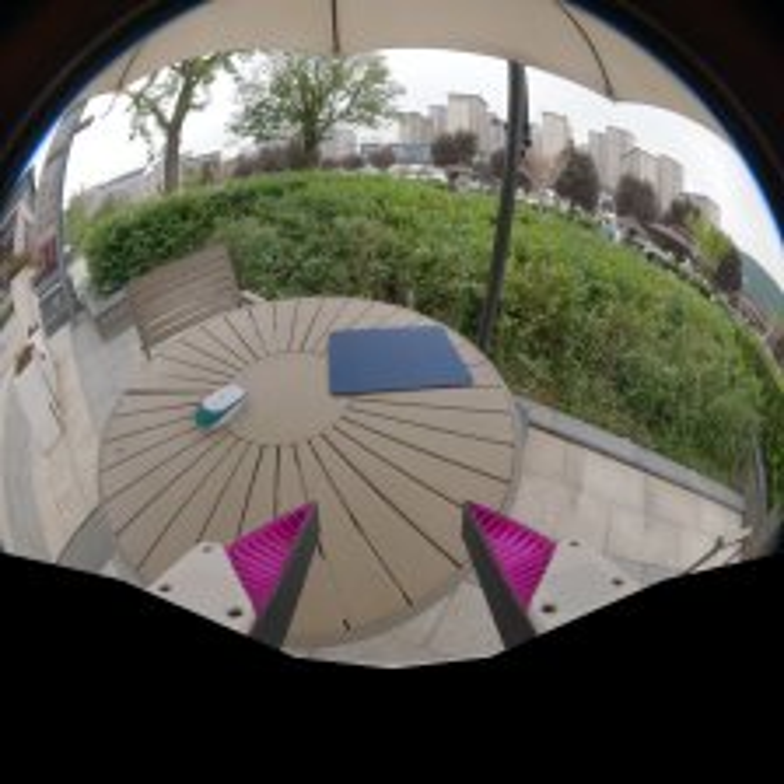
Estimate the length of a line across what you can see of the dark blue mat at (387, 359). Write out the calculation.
Physical size ≈ 25.1 cm
Edges: (332, 363), (461, 354)
Size in pixels = √((461 − 332)² + (363 − 354)²) = 129 px
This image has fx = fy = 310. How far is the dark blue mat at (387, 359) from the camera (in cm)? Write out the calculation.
Depth = focal length × physical size / size in pixels = 310 × 25.1 / 129 = 60.3 cm
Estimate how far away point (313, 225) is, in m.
2.093
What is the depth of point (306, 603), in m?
0.247
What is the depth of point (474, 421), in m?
0.463
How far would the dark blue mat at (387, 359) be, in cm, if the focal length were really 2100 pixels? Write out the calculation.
Depth = focal length × physical size / size in pixels = 2100 × 25.1 / 129 = 408.6 cm
